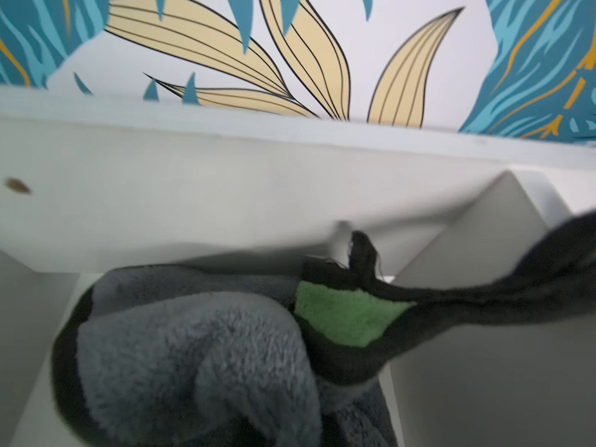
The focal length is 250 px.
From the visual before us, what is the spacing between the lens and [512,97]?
334 mm

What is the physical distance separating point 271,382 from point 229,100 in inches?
12.51

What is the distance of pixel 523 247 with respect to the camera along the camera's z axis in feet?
0.257

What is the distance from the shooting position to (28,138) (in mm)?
61

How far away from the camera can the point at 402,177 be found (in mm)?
81

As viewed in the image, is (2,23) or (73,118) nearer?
(73,118)

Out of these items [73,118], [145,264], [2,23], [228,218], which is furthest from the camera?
[2,23]

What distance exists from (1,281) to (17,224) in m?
0.034

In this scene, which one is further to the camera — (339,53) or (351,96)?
(351,96)

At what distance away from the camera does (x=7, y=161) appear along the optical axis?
65mm

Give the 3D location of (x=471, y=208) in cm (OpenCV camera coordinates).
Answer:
(6.4, -0.5, 9.6)

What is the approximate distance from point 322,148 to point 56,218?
3.78 inches

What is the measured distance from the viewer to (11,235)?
0.091 meters

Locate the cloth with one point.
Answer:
(183, 360)

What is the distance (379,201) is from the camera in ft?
0.295

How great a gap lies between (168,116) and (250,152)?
0.073ft

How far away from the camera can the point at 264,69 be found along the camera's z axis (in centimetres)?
28.5

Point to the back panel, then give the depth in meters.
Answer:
(201, 185), 0.079 meters

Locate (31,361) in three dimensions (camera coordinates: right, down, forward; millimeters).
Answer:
(-129, 62, 115)
